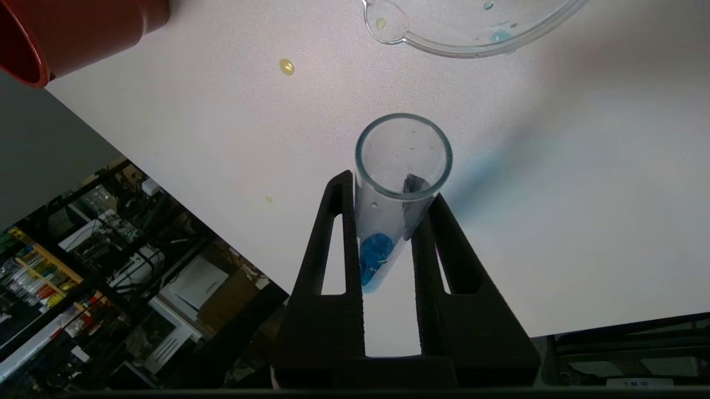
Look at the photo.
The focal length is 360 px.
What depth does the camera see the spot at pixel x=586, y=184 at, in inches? approx. 6.9 in
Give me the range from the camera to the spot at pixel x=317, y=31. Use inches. approx. 7.8 in
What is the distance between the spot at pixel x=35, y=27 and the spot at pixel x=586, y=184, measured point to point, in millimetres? approx. 280 mm
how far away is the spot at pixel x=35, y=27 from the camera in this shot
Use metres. approx. 0.173 m
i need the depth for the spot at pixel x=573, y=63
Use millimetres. approx. 147 mm
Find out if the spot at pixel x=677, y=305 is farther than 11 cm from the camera yes
